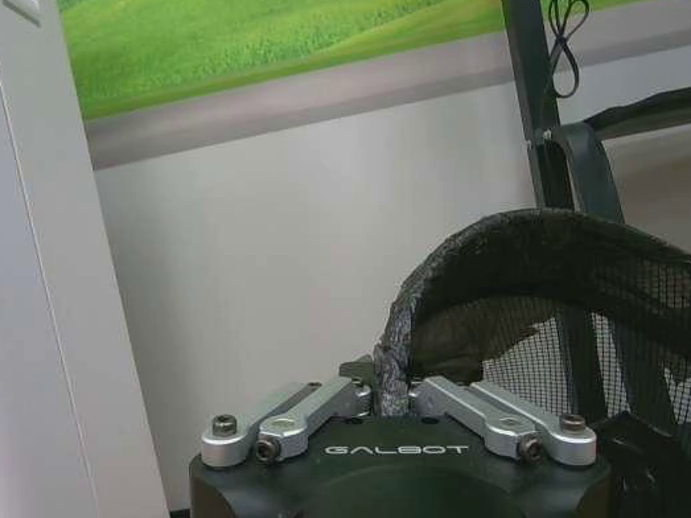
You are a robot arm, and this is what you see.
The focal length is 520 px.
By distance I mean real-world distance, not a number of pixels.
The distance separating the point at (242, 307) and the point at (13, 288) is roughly forty-six centimetres.
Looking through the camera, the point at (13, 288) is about forty-six centimetres away.
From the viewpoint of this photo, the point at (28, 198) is fifty-one centimetres away.
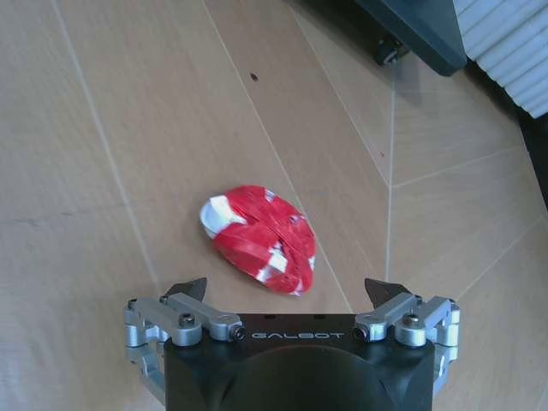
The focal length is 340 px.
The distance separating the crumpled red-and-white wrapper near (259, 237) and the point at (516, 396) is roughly thirty-five centimetres.
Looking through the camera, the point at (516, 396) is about thirty-six centimetres away.
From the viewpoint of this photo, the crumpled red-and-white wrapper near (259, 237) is twenty-two centimetres away.
